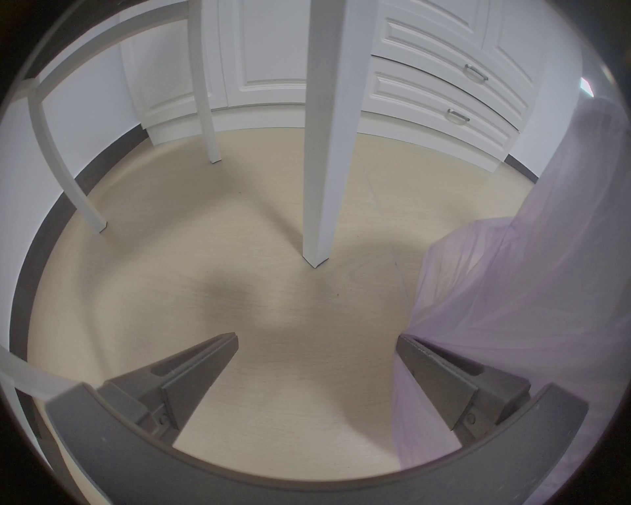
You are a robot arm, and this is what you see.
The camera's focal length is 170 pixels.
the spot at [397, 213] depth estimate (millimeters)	282
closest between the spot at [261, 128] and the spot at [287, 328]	spot at [287, 328]
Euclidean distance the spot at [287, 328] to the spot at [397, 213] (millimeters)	258
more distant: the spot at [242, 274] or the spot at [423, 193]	spot at [423, 193]
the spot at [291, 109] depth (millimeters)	447
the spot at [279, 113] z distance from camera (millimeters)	456
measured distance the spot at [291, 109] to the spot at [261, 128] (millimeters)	122
